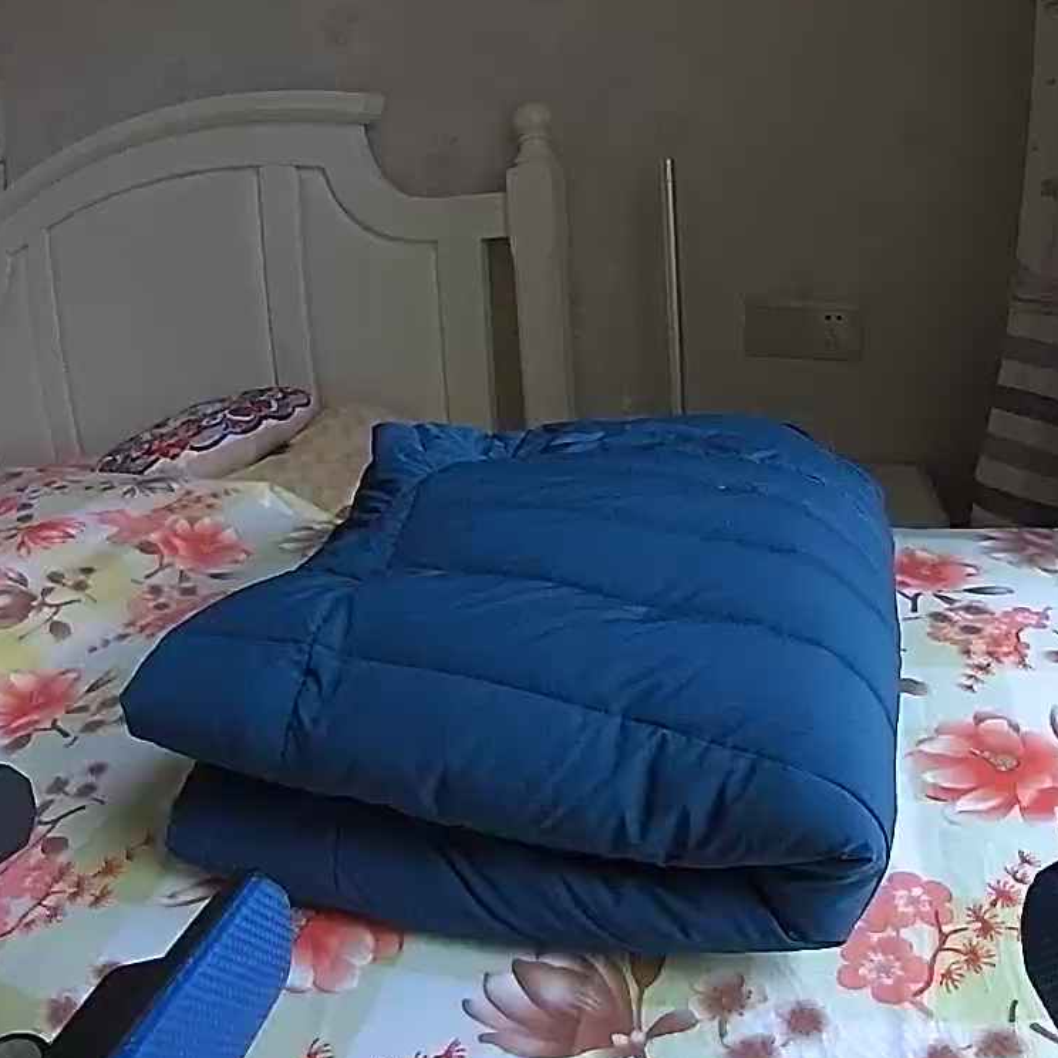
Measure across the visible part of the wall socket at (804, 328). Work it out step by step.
True size ≈ 16.8 cm
Endpoints: (744, 325), (862, 332)
Size in pixels = √((862 - 744)² + (332 - 325)²) = 118 px
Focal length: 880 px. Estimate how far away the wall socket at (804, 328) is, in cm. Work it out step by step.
Depth = focal length × true size / size in pixels = 880 × 16.8 / 118 = 125.3 cm
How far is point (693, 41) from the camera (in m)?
1.024
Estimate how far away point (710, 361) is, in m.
1.214
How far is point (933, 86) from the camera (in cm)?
100.2
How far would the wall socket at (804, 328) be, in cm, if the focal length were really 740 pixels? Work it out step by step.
Depth = focal length × true size / size in pixels = 740 × 16.8 / 118 = 105.4 cm
